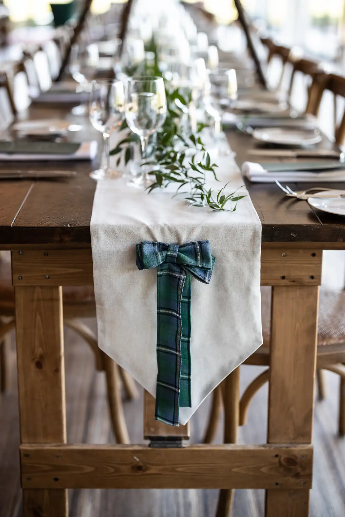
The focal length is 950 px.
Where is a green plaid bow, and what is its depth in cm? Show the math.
Pixel: (174, 318)
Opposite edges: (171, 425), (177, 245)
Span in the image = sqrt((177 - 171)**2 + (425 - 245)**2) = 180 px
True span ~ 33.8 cm
Depth = focal length * true span / span in the image = 950 * 33.8 / 180 = 178.4 cm
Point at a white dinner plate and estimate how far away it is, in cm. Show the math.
Pixel: (287, 136)
Opposite edges: (252, 134), (321, 138)
Span in the image = sqrt((321 - 252)**2 + (138 - 134)**2) = 69 px
True span ~ 17.8 cm
Depth = focal length * true span / span in the image = 950 * 17.8 / 69 = 245.1 cm
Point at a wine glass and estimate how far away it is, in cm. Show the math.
Pixel: (145, 115)
Opposite edges: (142, 188), (147, 76)
Span in the image = sqrt((147 - 142)**2 + (188 - 76)**2) = 112 px
True span ~ 22.6 cm
Depth = focal length * true span / span in the image = 950 * 22.6 / 112 = 191.7 cm
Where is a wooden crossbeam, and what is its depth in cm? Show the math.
Pixel: (81, 266)
Opposite edges: (12, 268), (319, 266)
Span in the image = sqrt((319 - 12)**2 + (268 - 266)**2) = 307 px
True span ~ 59.1 cm
Depth = focal length * true span / span in the image = 950 * 59.1 / 307 = 182.9 cm
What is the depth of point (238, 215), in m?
1.763
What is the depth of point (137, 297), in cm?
178.7
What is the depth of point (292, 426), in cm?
191.1
